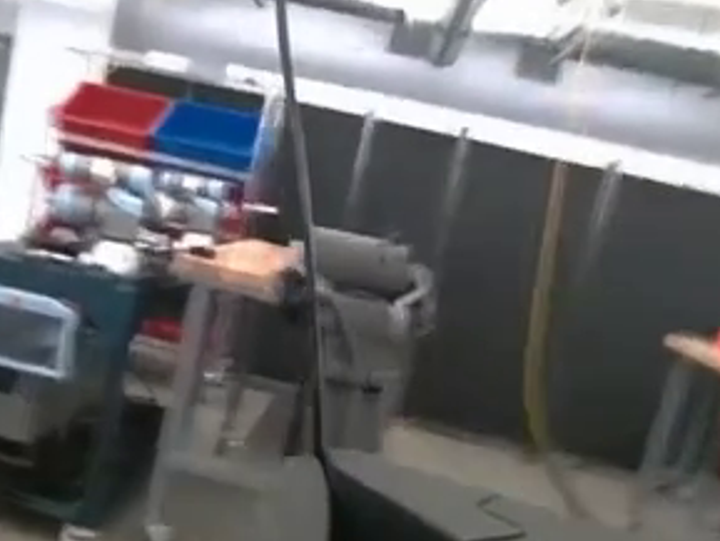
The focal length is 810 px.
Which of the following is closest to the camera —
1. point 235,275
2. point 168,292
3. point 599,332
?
point 235,275

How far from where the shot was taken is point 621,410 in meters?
4.40

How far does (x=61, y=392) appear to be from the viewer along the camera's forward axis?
2555 mm

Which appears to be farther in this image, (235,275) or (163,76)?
(163,76)

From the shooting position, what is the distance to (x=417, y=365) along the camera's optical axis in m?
4.38

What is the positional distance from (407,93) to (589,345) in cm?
171.3

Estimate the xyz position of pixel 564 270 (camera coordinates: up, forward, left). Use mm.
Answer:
(-12, 4462, -1055)

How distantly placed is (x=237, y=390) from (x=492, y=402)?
169.4 centimetres

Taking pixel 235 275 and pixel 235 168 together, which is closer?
pixel 235 275

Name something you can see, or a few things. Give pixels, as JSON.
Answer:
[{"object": "thin stiff strip", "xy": [305, 213]}]

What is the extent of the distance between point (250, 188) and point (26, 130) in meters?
1.60

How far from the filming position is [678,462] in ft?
13.36

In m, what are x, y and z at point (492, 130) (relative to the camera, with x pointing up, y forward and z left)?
(0.745, 4.603, -0.692)

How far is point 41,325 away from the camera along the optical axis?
228.7 cm

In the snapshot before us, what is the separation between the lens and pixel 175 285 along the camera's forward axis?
2.63 metres

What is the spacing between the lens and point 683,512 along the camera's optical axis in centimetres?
402.0

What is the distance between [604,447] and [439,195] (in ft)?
5.21

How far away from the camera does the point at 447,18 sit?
454.7 cm
